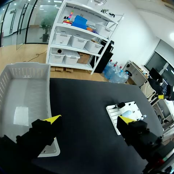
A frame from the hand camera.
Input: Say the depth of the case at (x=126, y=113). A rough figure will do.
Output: 30cm
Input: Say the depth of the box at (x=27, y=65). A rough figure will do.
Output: 26cm
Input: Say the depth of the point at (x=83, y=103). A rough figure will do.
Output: 33cm
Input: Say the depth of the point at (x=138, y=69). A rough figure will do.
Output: 202cm
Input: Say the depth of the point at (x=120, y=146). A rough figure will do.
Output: 23cm
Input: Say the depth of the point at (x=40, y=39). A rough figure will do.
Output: 217cm
